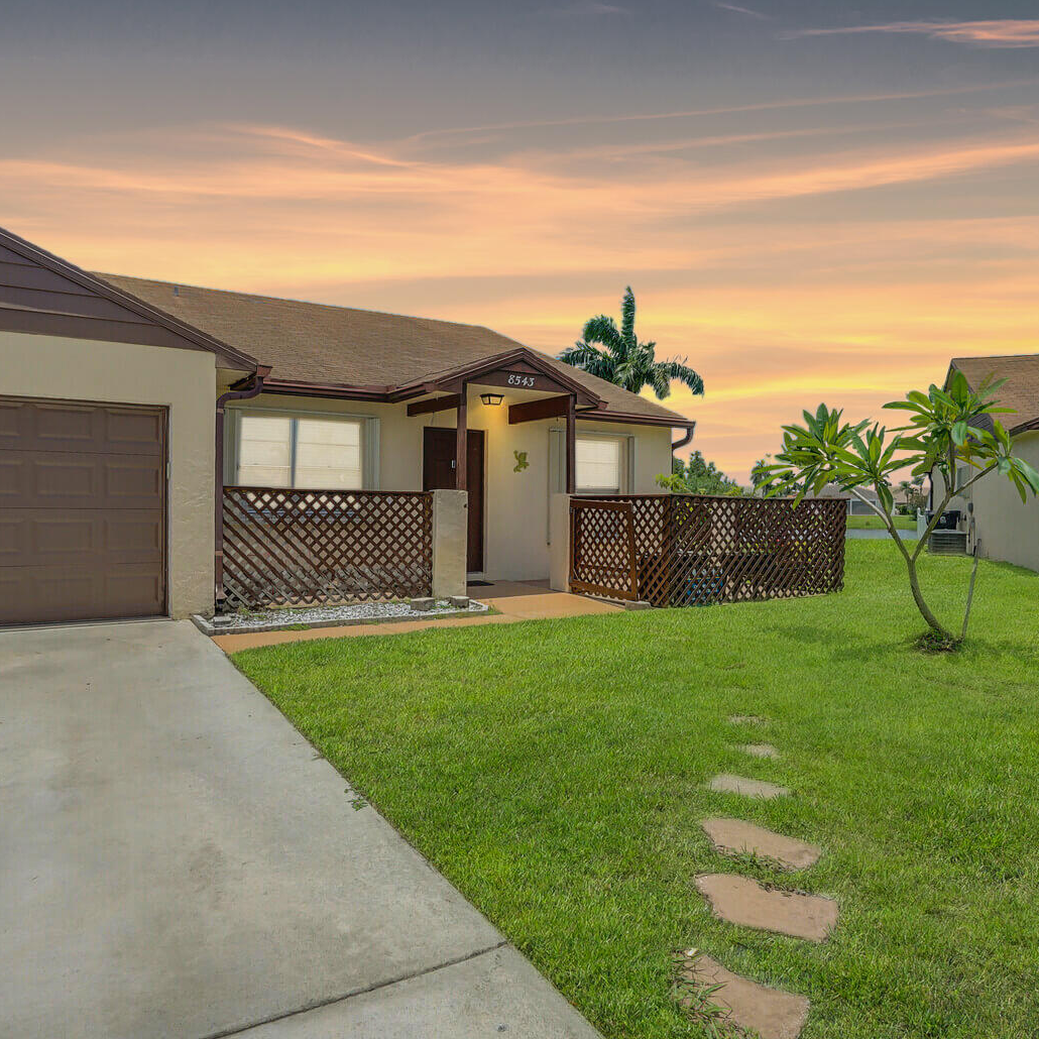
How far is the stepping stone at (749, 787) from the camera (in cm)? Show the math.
Opposite edges: (711, 780), (787, 793)
True span: about 40.4 cm
Span in pixels = sqrt((787 - 711)^2 + (793 - 780)^2) = 77 px
Focal length: about 760 px
Distance from the camera = focal length * true span / span in pixels = 760 * 40.4 / 77 = 398.8 cm
